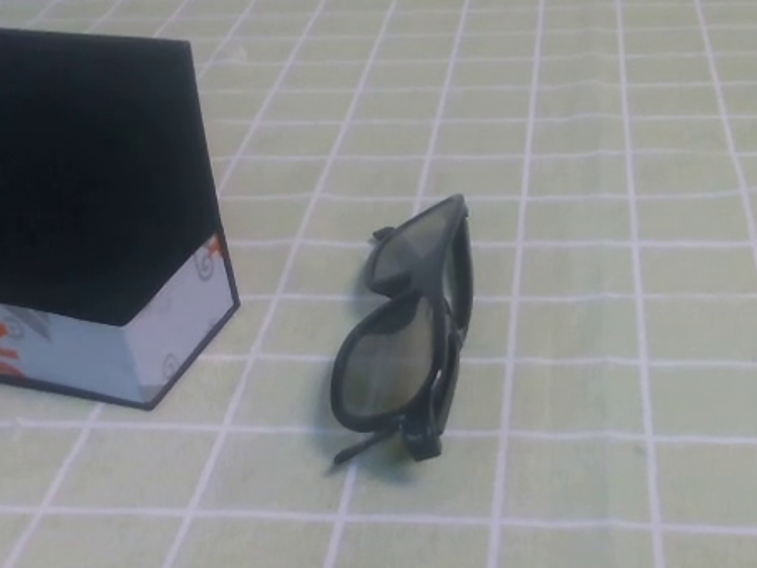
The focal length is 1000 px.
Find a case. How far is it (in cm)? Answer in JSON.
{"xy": [72, 209], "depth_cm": 38.0}
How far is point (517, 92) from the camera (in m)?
0.55
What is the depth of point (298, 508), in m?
0.32
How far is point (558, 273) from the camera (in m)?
0.42
